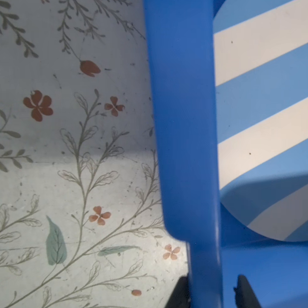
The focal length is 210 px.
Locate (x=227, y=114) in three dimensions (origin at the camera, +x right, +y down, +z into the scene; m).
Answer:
(0.053, -0.026, 0.144)

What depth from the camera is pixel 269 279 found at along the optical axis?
126 millimetres

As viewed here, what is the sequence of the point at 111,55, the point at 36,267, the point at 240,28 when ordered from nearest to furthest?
1. the point at 240,28
2. the point at 111,55
3. the point at 36,267

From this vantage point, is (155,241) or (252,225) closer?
(252,225)

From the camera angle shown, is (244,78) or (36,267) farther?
(36,267)

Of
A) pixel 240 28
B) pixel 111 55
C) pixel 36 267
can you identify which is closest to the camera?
pixel 240 28

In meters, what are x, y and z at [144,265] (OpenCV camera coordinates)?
(-0.006, 0.086, 0.178)

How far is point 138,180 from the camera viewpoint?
16.9 cm

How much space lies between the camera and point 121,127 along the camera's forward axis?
16.5cm

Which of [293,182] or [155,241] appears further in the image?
[155,241]

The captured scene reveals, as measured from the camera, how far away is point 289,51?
136mm

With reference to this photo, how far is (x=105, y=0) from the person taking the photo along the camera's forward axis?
15.5 centimetres

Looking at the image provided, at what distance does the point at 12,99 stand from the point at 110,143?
6.2 centimetres

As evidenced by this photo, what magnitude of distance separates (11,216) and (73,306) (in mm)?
80

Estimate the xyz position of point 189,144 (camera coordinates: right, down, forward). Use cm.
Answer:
(1.2, -0.3, 6.6)

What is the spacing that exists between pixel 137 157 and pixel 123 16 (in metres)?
0.089

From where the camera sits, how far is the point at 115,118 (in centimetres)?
16.4

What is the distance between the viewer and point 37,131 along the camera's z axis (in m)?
0.167

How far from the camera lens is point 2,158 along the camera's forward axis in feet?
0.559

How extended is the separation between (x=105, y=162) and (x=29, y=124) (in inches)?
2.00

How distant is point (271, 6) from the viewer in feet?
0.435

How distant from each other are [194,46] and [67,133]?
4.94 inches

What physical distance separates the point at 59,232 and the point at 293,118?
0.192 m
